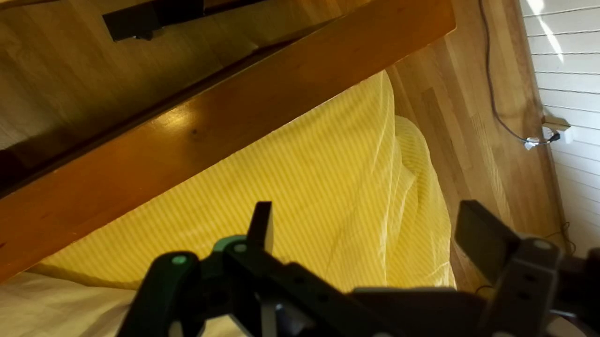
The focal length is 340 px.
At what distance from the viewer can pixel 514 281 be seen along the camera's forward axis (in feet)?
0.297

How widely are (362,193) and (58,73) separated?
0.425 metres

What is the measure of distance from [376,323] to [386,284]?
1.570 feet

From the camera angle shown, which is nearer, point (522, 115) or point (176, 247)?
point (176, 247)

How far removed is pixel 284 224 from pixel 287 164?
3.49 inches

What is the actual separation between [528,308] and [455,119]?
144.1 centimetres

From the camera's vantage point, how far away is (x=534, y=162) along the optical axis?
1.559 metres

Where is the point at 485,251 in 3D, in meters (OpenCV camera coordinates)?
(0.072, 0.032, 0.136)

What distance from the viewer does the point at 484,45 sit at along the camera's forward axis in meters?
1.312

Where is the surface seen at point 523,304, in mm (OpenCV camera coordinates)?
(52, 31, 81)

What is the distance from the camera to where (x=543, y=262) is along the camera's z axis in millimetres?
106

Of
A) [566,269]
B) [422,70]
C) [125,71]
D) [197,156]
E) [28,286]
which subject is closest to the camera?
[566,269]

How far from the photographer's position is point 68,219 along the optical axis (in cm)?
31.9

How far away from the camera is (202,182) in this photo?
44.4cm

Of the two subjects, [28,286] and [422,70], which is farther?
[422,70]

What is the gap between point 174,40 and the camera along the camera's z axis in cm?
46.3

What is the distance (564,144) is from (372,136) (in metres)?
1.422

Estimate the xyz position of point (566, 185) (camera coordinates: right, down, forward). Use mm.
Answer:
(1241, 67, 1622)

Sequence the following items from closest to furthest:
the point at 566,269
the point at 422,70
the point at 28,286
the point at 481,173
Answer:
the point at 566,269 < the point at 28,286 < the point at 422,70 < the point at 481,173

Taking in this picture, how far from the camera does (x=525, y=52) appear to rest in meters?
1.359

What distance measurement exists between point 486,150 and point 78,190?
1.528 meters

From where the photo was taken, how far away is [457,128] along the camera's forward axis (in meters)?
1.399

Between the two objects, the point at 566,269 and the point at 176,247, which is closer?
the point at 566,269
